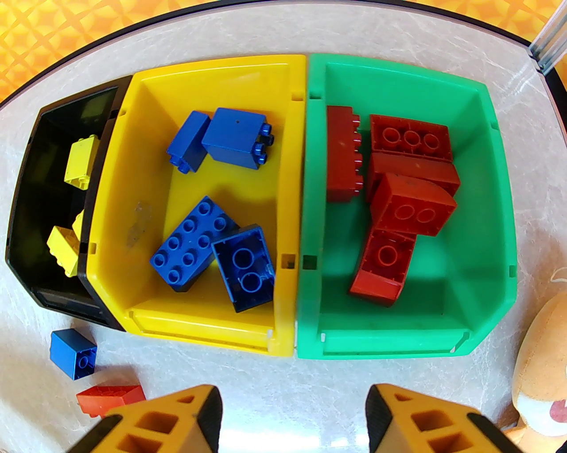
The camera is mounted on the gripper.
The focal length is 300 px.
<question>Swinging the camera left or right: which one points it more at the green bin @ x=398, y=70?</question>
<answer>Right</answer>
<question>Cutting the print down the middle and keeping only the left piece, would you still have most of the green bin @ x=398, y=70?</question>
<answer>No</answer>
